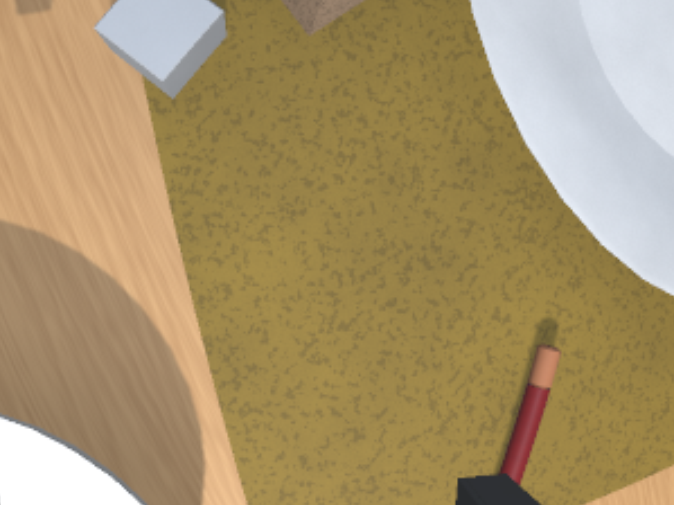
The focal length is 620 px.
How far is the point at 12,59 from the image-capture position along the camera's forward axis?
18.5 cm

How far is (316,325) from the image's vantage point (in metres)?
0.203

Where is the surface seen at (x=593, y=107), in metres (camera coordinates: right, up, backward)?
(0.092, 0.051, -0.205)

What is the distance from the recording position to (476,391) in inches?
8.39

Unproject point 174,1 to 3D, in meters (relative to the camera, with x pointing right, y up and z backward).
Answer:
(-0.046, 0.072, -0.165)

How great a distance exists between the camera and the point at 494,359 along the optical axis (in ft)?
0.700

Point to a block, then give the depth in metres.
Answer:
(163, 28), 0.165 metres

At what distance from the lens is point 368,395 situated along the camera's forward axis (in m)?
0.207

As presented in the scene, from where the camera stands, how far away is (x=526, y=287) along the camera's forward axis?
0.214 metres

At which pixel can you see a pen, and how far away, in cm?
[515, 467], 20.8 cm

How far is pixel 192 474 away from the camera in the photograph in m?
0.201

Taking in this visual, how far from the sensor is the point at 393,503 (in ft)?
0.692
